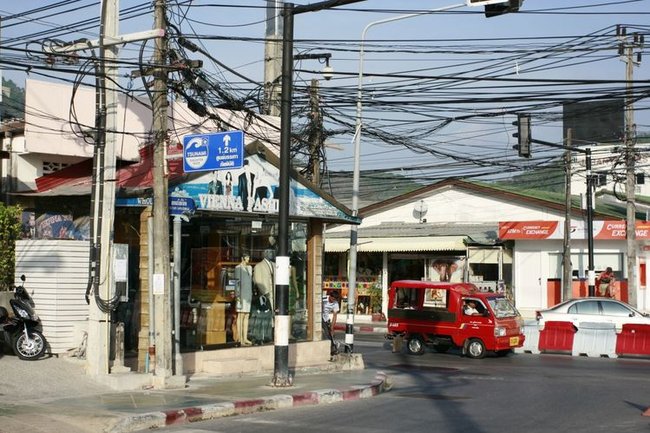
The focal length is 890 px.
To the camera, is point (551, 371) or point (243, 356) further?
point (551, 371)

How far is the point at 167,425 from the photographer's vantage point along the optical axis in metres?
12.7

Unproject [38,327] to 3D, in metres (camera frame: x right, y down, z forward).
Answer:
(-5.24, 2.03, 16.34)

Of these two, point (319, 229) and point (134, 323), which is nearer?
point (134, 323)

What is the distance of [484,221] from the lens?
42.4 metres

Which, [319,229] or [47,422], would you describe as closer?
[47,422]

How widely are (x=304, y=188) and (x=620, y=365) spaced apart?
10.1m

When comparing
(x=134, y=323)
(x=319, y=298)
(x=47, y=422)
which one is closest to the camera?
(x=47, y=422)

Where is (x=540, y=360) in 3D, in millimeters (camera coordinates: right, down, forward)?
(6090, 4070, 25250)

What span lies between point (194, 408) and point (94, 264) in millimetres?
3775

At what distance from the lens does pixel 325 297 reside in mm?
27078

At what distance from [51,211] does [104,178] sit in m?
4.05

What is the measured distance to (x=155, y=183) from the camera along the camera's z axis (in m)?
15.8

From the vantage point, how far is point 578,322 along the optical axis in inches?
1099

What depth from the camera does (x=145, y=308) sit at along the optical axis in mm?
16656

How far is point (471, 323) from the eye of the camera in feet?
83.4

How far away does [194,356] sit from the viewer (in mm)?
17391

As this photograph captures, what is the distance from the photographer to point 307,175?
87.3 ft

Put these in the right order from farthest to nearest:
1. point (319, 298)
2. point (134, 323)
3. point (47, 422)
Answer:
point (319, 298) > point (134, 323) > point (47, 422)

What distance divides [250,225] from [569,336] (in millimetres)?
12931

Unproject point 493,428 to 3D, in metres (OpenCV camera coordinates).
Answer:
(2.34, 2.95, 12.42)

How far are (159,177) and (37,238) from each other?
4.33 metres

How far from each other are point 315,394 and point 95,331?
3979mm
